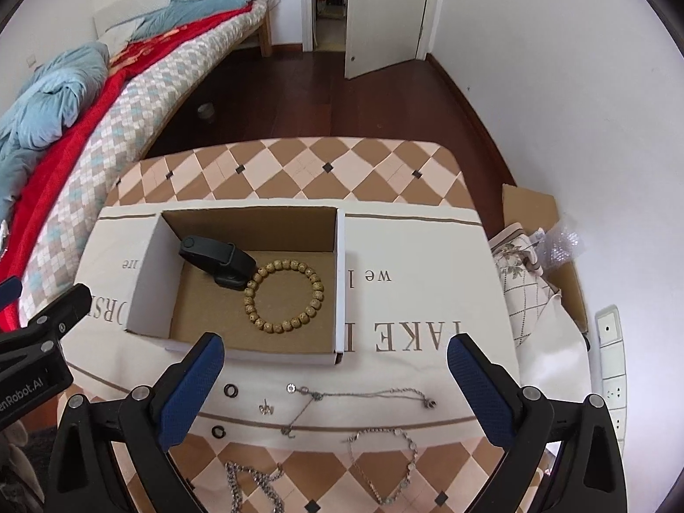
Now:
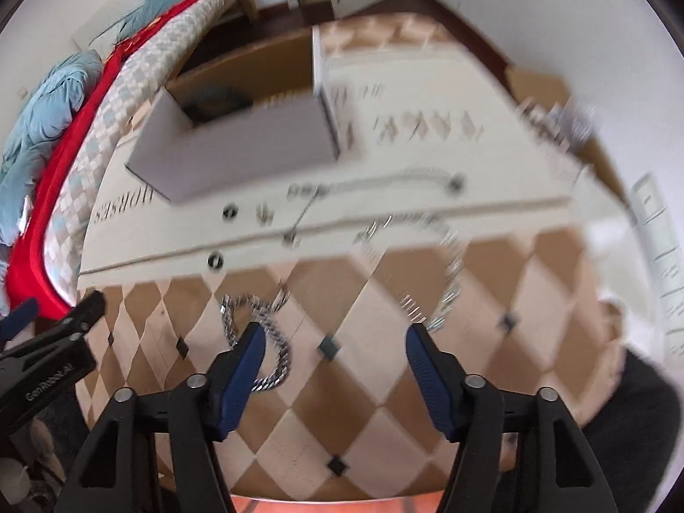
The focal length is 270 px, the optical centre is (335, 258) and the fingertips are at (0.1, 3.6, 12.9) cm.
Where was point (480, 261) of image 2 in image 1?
[430, 463]
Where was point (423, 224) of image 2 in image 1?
[395, 436]
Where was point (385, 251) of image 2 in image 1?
[362, 452]
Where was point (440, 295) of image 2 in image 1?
[396, 484]
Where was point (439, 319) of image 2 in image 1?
[391, 499]
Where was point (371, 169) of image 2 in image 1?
[362, 382]
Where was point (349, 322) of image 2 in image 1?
[329, 494]
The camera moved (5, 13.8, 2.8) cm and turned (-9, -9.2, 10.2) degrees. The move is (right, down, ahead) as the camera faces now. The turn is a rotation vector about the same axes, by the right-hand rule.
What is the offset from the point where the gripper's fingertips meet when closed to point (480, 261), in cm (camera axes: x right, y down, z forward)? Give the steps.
Match in image 1: (430, 463)
Lens distortion: too large to triangulate
Estimated depth ≈ 16.6 cm
Right of the camera ≈ 10.0 cm
Down from the camera ≈ 0.3 cm
From the fingertips = (right, down, depth) - fingertips = (10.0, 0.3, 16.6) - (0.1, 3.6, 12.9) = (9.9, -3.3, 3.7) cm
Between the fingers? no
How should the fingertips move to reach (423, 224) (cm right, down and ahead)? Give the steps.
Match in image 1: (395, 436)
Lens distortion: too large to triangulate
Estimated depth ≈ 18.2 cm
Right of the camera ≈ 6.2 cm
Down from the camera ≈ -2.4 cm
From the fingertips = (right, down, depth) - fingertips = (6.2, -2.4, 18.2) - (0.1, 3.6, 12.9) = (6.1, -6.0, 5.3) cm
Between the fingers? no
